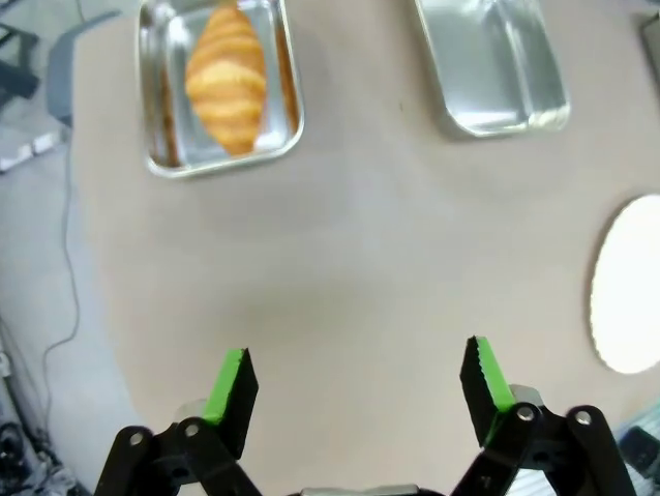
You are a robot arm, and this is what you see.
[request] Range to the point at (42, 153) (centimeters)? Return JSON.
[reply] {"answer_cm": 114.8}
[request] Determine whether the point at (390, 96) is located at a distance greater than 70 cm from the camera. Return JSON.
[reply] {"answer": false}
[request] Could you estimate how far the point at (562, 318) is from the camera (centimeters)? Return JSON.
[reply] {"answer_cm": 34.6}
